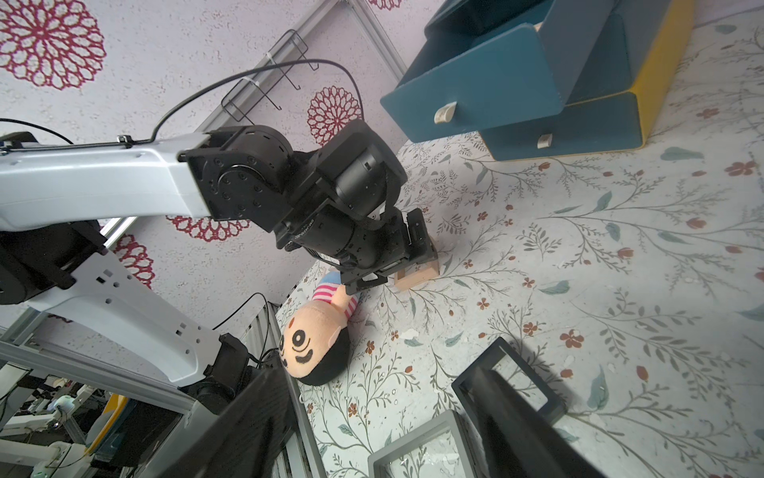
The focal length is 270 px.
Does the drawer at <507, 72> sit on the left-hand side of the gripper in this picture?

No

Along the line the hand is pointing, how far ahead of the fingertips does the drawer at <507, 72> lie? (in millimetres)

169 mm

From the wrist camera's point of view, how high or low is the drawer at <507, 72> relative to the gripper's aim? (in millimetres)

100 mm up

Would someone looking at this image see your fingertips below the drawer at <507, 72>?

Yes

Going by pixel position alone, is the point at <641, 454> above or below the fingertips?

Below

